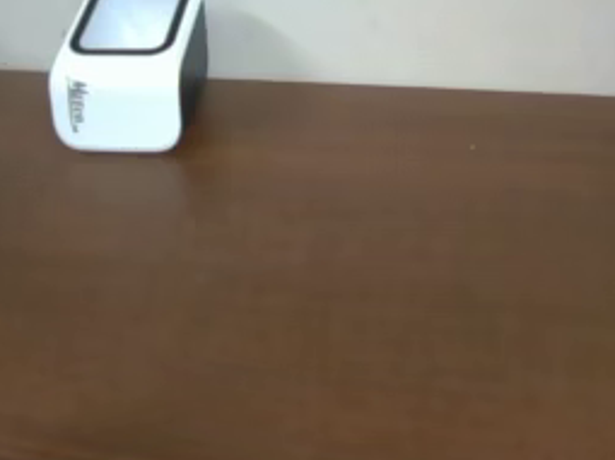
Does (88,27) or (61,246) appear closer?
(61,246)

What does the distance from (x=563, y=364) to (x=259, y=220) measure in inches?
7.69

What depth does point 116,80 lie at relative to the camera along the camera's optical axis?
515 millimetres

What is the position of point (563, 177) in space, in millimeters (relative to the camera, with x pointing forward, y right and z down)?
(494, 165, -34)

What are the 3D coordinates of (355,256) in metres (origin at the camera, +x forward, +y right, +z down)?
(0.432, 0.027, 0.014)

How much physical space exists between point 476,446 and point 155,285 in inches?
7.36

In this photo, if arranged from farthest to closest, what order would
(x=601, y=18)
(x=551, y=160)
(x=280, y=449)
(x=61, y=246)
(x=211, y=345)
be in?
(x=601, y=18) > (x=551, y=160) > (x=61, y=246) > (x=211, y=345) > (x=280, y=449)

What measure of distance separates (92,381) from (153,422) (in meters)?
0.041

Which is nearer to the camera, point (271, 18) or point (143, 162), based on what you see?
point (143, 162)

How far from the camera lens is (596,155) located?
1.698 feet

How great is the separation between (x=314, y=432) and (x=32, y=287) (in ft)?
0.594

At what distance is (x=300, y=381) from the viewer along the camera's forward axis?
354 mm

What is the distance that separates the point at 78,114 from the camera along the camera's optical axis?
0.531 m

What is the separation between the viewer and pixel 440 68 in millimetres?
609

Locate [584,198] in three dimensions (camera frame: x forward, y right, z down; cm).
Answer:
(47.1, 17.0, -1.9)

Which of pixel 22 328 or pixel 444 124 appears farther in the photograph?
pixel 444 124

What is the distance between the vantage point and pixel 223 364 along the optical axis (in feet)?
1.198

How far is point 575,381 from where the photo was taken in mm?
345

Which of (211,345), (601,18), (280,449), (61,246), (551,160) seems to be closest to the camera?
(280,449)

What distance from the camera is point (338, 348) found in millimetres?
371

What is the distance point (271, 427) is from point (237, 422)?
0.015m

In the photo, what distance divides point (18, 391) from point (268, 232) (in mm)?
160

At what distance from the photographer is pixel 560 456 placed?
312mm
